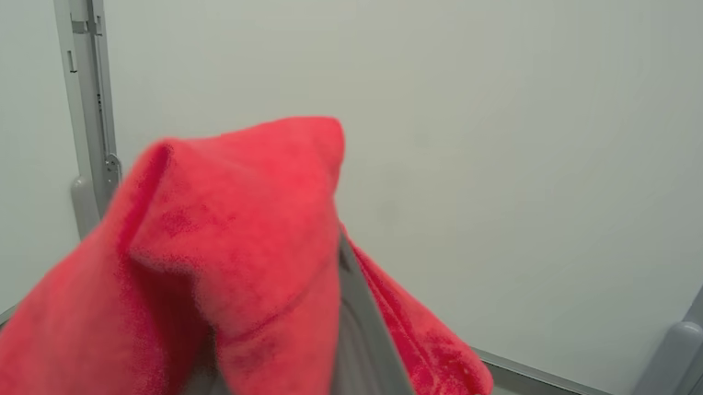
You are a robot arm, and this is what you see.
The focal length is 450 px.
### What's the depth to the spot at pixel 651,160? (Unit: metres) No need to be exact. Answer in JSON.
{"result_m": 0.61}

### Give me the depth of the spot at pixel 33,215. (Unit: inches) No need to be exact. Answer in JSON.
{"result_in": 27}

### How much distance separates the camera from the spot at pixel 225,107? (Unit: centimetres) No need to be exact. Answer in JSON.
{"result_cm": 76}

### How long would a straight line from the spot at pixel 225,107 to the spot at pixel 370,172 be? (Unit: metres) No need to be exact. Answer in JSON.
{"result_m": 0.27}

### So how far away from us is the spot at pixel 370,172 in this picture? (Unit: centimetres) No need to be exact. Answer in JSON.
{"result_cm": 73}

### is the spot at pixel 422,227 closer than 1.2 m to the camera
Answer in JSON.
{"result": true}

